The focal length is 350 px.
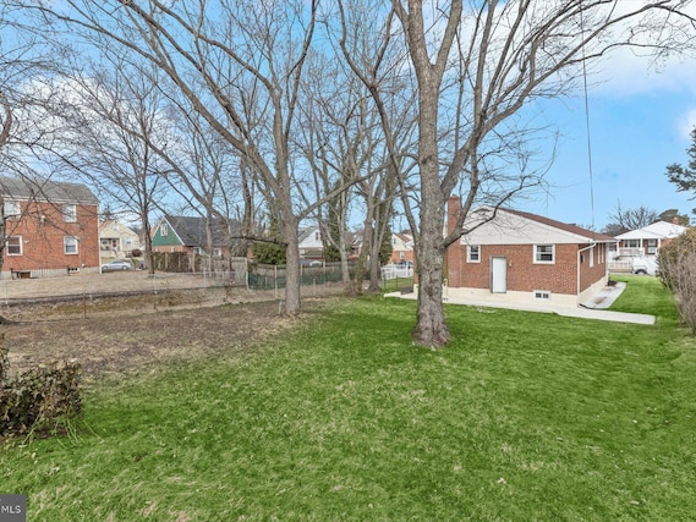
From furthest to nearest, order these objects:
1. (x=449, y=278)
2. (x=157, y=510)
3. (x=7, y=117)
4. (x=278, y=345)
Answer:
(x=449, y=278)
(x=278, y=345)
(x=7, y=117)
(x=157, y=510)

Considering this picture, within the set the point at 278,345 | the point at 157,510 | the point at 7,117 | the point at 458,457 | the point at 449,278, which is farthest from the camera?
the point at 449,278

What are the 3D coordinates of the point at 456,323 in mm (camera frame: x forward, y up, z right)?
(10044, -1744, 3030)

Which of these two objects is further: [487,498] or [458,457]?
[458,457]

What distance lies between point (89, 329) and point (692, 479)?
10.7m

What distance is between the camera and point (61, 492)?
2712 millimetres

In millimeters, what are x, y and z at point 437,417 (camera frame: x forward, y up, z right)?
(4385, -1917, 1086)

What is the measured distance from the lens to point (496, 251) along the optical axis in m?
16.5

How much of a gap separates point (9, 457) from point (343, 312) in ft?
30.0

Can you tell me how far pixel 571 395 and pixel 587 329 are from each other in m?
5.64

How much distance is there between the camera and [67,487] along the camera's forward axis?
2.76 m

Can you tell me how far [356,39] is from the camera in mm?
11835

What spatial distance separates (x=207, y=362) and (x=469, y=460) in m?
4.59

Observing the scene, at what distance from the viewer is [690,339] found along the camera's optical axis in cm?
862

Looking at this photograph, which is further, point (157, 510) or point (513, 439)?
point (513, 439)

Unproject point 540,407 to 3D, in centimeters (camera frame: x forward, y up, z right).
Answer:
(474, -192, 250)

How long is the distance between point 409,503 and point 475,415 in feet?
6.49

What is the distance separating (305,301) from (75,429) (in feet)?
36.2

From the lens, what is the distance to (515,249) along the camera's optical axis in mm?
15946

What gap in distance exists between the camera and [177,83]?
8.35m

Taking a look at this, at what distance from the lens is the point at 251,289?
17.9m

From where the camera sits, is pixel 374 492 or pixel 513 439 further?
pixel 513 439

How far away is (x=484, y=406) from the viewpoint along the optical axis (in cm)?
473
